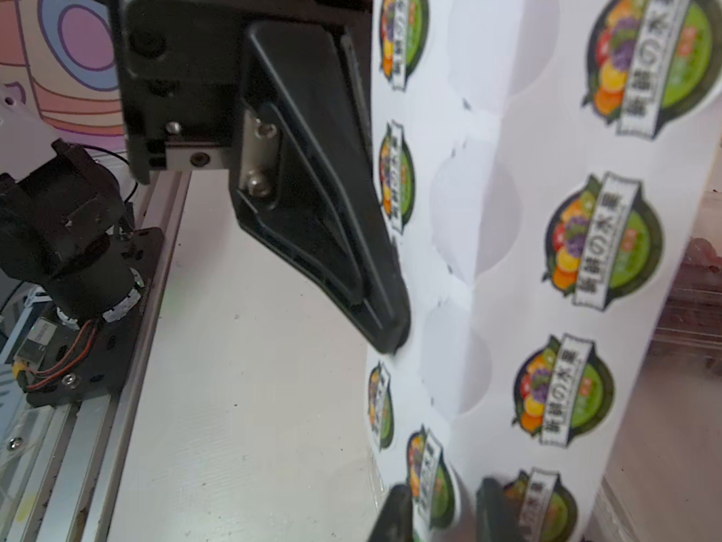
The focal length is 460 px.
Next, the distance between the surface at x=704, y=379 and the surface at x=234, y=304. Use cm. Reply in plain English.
Roughly 42.8 cm in a straight line.
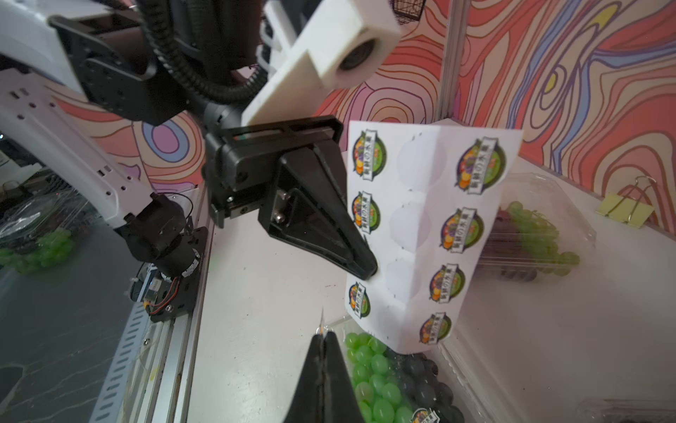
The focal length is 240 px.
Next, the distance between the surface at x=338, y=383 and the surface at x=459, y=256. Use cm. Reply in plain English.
Roughly 8.2 cm in a straight line.
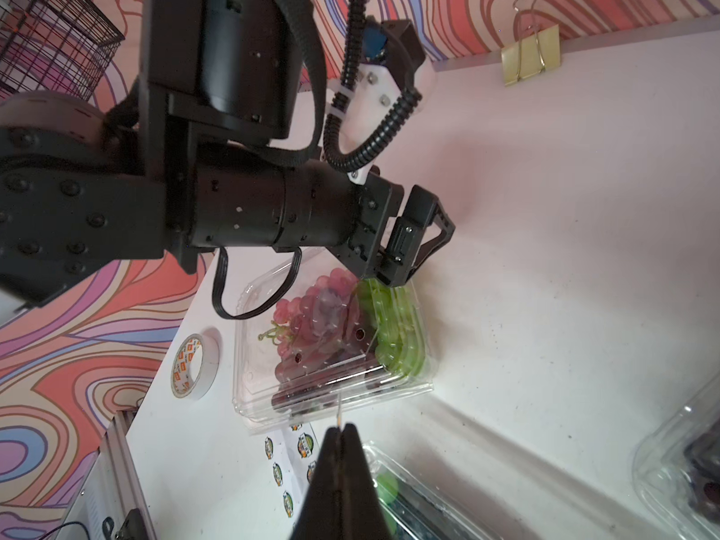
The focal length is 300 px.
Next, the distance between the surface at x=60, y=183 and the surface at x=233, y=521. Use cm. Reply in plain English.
Roughly 38.5 cm in a straight line.
